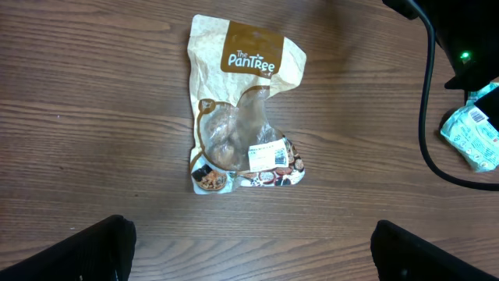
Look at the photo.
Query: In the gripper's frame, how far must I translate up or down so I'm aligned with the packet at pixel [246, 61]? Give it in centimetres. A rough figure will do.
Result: 3 cm up
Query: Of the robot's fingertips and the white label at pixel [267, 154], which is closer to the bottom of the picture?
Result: the robot's fingertips
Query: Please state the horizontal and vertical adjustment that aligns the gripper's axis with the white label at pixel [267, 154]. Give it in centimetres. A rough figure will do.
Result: 2 cm to the right, 8 cm down
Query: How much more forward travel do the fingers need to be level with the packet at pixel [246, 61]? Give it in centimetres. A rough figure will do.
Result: 23 cm
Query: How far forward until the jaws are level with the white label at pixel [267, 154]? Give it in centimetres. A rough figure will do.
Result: 20 cm
